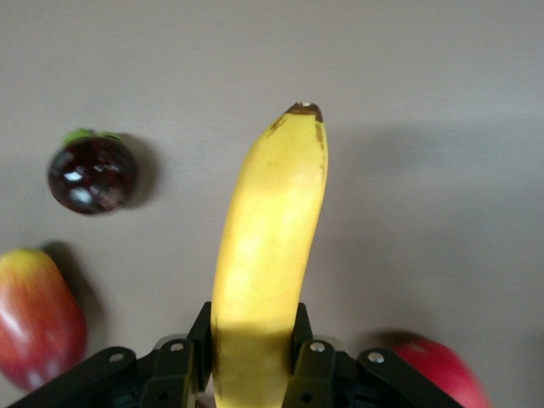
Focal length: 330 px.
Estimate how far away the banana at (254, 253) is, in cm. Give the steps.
Real size ~ 3.5 cm
Edge pixels: (220, 247), (306, 263)
Size in pixels = sqrt((306 - 220)**2 + (263 - 247)**2) = 87 px
Distance from the camera = focal length * real size / size in pixels = 330 * 3.5 / 87 = 13.3 cm
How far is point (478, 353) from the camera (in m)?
0.282
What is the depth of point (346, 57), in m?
0.251
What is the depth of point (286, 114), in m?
0.132
